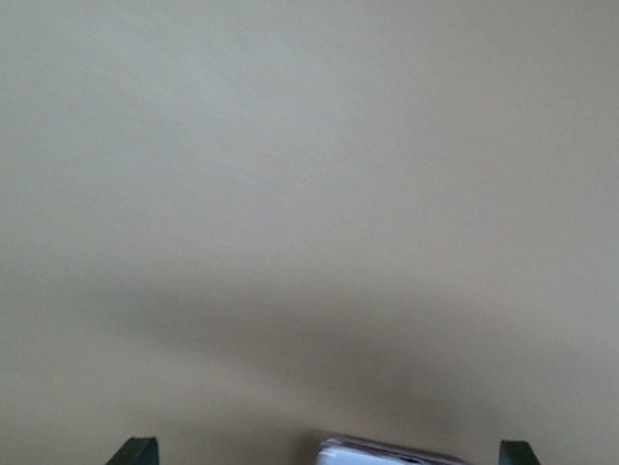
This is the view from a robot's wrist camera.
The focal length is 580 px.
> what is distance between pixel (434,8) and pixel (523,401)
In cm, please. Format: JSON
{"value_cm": 18}
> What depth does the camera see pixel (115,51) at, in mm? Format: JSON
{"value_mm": 249}
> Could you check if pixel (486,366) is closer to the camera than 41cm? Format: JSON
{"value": true}
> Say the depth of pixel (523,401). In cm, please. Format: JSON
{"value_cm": 25}
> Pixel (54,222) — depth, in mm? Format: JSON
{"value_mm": 253}
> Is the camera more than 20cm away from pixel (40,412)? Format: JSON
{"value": true}
